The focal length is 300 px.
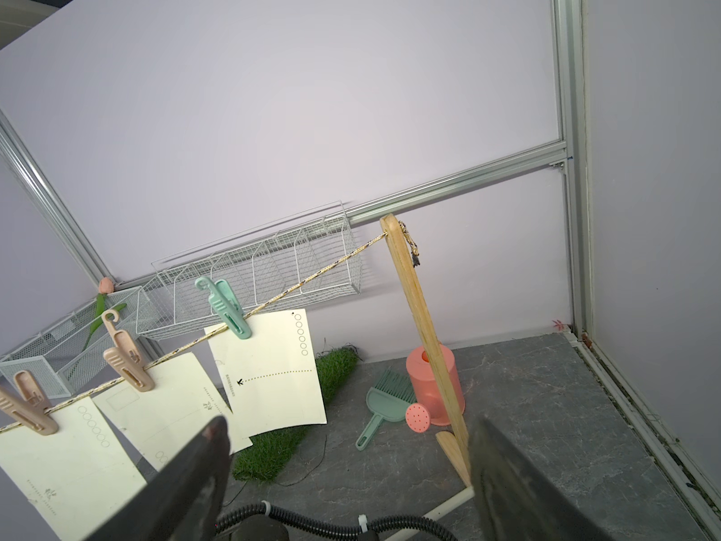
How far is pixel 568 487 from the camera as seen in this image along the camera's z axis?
0.482 meters

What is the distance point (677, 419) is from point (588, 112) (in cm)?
46.4

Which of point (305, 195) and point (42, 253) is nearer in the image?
point (305, 195)

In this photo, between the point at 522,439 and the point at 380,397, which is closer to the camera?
the point at 522,439

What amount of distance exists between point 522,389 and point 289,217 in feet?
1.973

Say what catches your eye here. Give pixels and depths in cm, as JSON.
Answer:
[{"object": "teal brush", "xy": [379, 407], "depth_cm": 69.9}]

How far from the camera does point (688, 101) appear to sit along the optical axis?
13.68 inches

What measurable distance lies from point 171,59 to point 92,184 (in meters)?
0.391

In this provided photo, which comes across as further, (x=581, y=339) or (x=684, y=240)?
(x=581, y=339)

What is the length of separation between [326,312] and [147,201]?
0.525 metres

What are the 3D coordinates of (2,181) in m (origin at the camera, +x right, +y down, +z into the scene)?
(-0.872, -0.201, 0.687)

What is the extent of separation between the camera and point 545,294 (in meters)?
0.694

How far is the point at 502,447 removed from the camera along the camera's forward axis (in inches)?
3.35

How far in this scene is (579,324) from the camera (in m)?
0.678

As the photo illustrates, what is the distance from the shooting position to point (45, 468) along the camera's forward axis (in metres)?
0.277

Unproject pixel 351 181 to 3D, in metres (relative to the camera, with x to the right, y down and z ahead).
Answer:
(-0.021, -0.177, 0.639)

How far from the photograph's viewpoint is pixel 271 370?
0.321 metres

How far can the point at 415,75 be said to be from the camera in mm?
543
